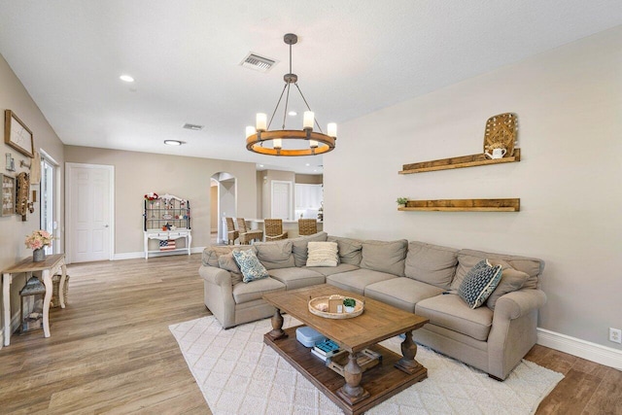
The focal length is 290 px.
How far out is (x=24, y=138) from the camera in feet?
11.6

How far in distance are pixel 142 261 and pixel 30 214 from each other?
341 cm

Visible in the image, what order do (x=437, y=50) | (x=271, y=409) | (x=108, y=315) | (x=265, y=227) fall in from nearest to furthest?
(x=271, y=409) → (x=437, y=50) → (x=108, y=315) → (x=265, y=227)

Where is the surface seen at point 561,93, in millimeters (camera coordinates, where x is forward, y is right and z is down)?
(2791, 2381, -1082)

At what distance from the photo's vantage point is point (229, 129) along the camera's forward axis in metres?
5.46

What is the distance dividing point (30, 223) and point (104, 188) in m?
3.60

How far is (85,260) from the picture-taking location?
22.9 ft

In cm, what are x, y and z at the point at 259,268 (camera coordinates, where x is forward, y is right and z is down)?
(362, -63, 75)

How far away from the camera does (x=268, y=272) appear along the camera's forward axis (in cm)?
390

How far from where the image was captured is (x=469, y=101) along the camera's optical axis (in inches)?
136

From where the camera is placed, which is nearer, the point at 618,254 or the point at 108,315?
the point at 618,254

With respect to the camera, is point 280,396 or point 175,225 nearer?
point 280,396

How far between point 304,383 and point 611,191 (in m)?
3.02

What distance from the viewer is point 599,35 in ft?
8.45

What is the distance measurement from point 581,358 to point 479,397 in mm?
1363

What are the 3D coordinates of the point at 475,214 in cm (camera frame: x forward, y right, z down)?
(341, 191, 8)

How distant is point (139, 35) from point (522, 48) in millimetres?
3517

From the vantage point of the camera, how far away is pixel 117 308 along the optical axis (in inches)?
153

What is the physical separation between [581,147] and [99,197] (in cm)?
881

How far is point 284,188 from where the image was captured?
460 inches

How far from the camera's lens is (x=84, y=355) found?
2.70 metres

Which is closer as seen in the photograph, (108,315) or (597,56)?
(597,56)

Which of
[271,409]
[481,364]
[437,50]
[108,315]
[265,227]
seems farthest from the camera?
[265,227]
